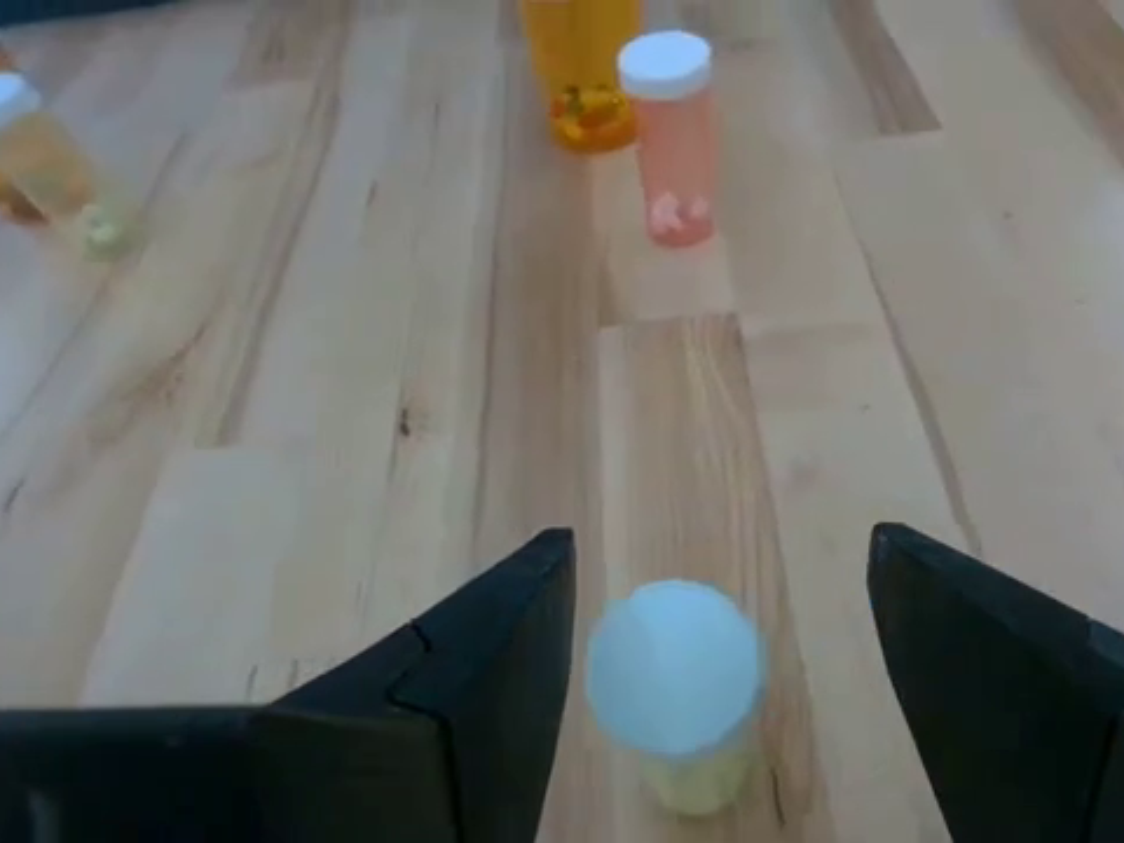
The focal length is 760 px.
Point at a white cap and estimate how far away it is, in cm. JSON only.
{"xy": [673, 694], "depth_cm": 10.9}
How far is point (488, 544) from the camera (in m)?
0.197
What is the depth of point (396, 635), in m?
0.072
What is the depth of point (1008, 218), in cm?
24.8
